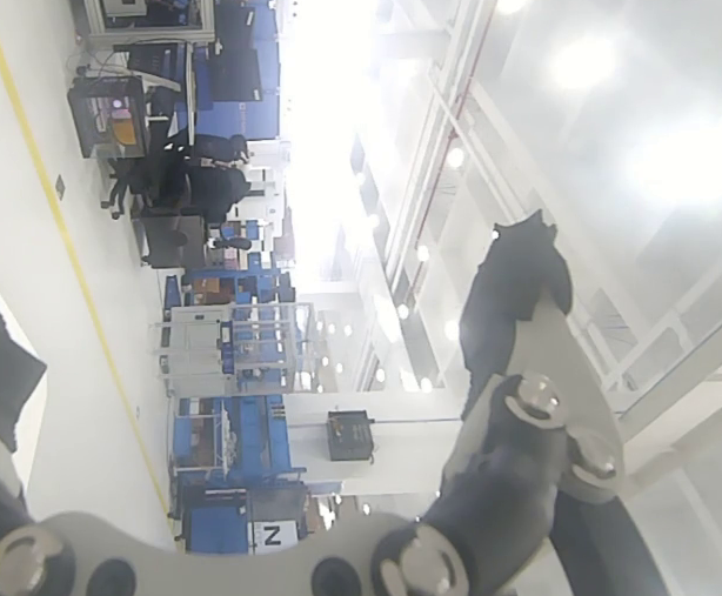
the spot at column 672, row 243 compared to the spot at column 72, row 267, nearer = spot at column 72, row 267
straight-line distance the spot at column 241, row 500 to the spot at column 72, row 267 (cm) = 413
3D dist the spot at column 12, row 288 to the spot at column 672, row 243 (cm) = 435
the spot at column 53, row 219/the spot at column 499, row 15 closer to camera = spot at column 53, row 219
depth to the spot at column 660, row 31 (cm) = 390
